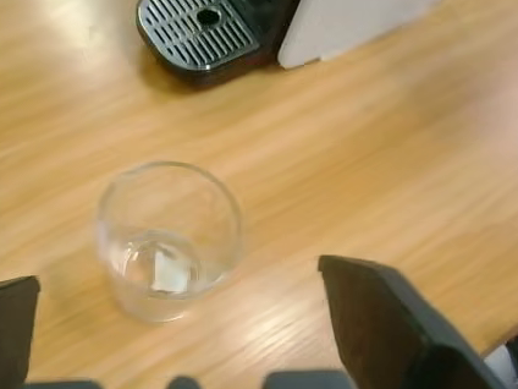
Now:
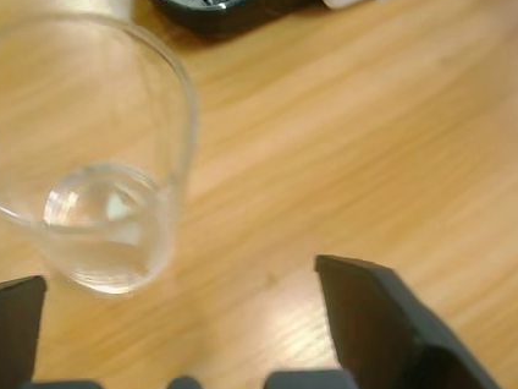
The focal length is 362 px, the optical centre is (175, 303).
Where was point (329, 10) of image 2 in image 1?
[283, 69]
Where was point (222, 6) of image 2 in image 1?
[207, 67]
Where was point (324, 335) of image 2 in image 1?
[271, 296]
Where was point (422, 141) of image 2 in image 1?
[344, 166]
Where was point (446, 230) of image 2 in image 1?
[357, 228]
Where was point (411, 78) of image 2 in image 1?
[339, 121]
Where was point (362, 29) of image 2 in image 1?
[306, 84]
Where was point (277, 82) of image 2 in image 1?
[244, 120]
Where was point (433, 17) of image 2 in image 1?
[359, 75]
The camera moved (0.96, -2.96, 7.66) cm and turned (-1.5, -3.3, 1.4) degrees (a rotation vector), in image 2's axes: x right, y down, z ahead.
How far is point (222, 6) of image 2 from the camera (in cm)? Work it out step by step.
Same point in image 1: (207, 67)
Lens distortion: small
Corrected for the turn = (207, 67) rotated by (1.5, 3.3, -1.4) degrees = (223, 51)
Disparity in y = 51 - 6 = 45 px
Pixels from centre = 51 - 303 = -252 px
Depth = (focal length * move down - pixels from centre * move ahead) / disparity = (362 * (-2.96) - (-252) * 7.66) / 45 = (-1071.52 - (-1930.32)) / 45 = 858.8 / 45 = 19.1 cm
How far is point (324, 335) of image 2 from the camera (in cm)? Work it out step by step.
Same point in image 1: (271, 296)
Lens distortion: small
Corrected for the turn = (271, 296) rotated by (1.5, 3.3, -1.4) degrees = (293, 284)
Disparity in y = 284 - 335 = -51 px
Pixels from centre = 284 - 303 = -19 px
Depth = (focal length * move down - pixels from centre * move ahead) / disparity = (362 * (-2.96) - (-19) * 7.66) / (-51) = (-1071.52 - (-145.54)) / (-51) = -925.98 / (-51) = 18.2 cm
